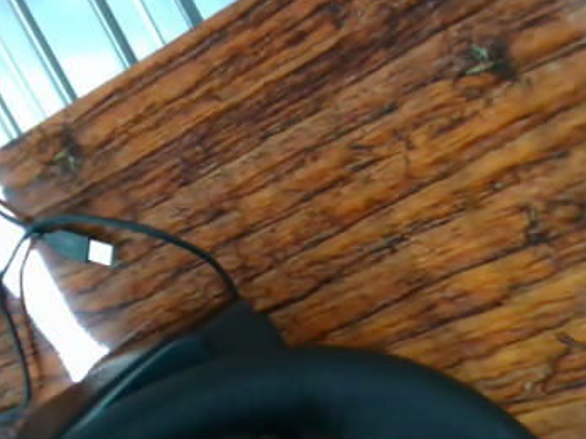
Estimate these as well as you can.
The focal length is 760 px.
pixel (389,254) distance from viewpoint: 36.7 centimeters
pixel (232,124) distance from viewpoint: 37.1 centimeters
camera depth of pixel (450,274): 36.3 centimeters
sensor-to-pixel (139,238) distance: 40.3 centimeters
pixel (235,5) to pixel (176,107) dist: 5.7 centimeters
